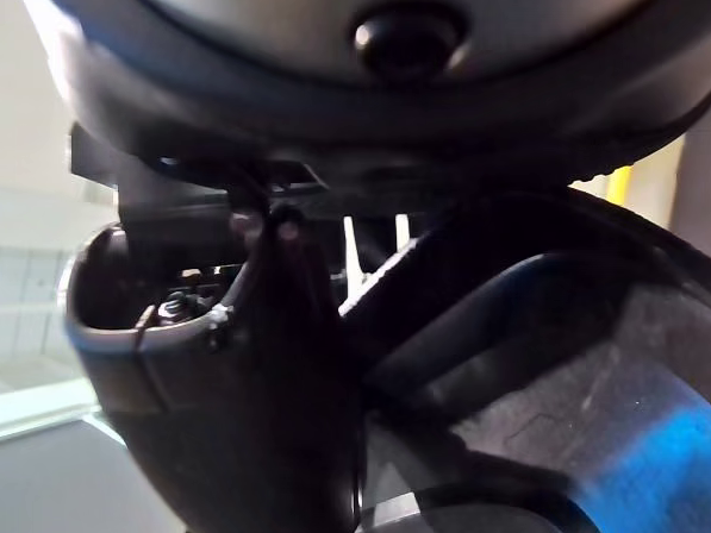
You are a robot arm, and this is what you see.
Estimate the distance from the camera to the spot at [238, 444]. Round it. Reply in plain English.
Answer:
From the viewpoint of this photo, the spot at [238, 444] is 6 cm away.
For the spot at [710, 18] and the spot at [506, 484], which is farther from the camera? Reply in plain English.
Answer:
Looking at the spot at [710, 18] and the spot at [506, 484], the one further back is the spot at [506, 484].
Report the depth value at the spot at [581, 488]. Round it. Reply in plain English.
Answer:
The camera depth at the spot at [581, 488] is 7 cm.
